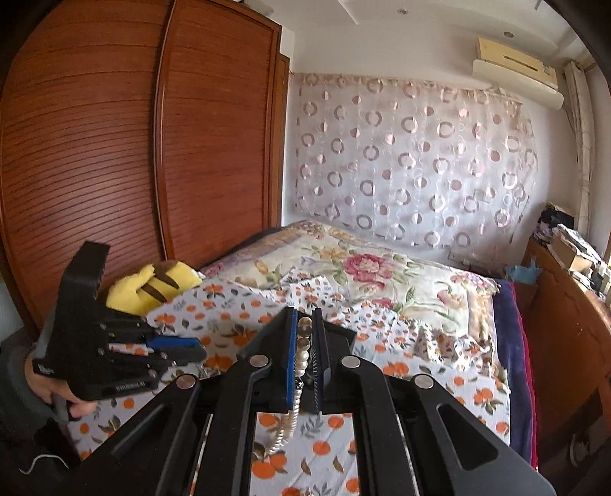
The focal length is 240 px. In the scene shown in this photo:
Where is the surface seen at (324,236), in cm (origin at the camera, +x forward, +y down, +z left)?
(144.5, -12.8, -12.1)

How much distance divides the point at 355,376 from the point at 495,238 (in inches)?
86.02

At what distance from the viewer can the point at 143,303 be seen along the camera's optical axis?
0.535 meters

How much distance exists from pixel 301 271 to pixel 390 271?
46.3 centimetres

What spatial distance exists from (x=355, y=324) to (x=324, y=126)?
74.33 inches

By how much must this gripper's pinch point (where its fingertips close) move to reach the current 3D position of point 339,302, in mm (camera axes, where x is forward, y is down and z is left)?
(771, 140, -136)

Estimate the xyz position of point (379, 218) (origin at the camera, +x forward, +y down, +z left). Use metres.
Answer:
(2.063, -0.362, -0.691)

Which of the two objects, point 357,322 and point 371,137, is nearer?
point 357,322

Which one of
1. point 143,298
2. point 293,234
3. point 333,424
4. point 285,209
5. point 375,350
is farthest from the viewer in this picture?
point 285,209

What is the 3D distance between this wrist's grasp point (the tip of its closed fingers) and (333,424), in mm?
218

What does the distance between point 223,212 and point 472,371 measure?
1.297 m

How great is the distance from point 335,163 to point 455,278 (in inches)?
59.14

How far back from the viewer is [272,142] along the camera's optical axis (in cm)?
129.7

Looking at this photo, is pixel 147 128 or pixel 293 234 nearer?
pixel 147 128

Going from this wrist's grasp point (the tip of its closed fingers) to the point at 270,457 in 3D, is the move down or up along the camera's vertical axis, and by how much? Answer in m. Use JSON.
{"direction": "down", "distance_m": 0.199}

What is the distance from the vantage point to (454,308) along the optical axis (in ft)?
2.888

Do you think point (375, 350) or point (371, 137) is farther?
point (371, 137)

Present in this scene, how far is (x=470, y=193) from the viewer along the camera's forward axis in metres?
1.547

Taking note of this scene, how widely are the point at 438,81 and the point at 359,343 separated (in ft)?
7.038

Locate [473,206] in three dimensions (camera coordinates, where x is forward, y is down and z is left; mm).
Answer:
(1570, -431, -1419)

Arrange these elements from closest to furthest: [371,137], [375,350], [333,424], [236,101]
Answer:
[333,424]
[375,350]
[236,101]
[371,137]

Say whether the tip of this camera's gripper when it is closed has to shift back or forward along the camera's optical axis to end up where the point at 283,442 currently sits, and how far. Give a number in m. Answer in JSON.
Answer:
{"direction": "forward", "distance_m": 0.089}

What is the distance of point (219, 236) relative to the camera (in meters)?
1.175

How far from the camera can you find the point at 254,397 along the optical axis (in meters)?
0.067

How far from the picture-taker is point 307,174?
7.390 ft

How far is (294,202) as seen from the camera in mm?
2436

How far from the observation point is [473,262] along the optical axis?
5.541 feet
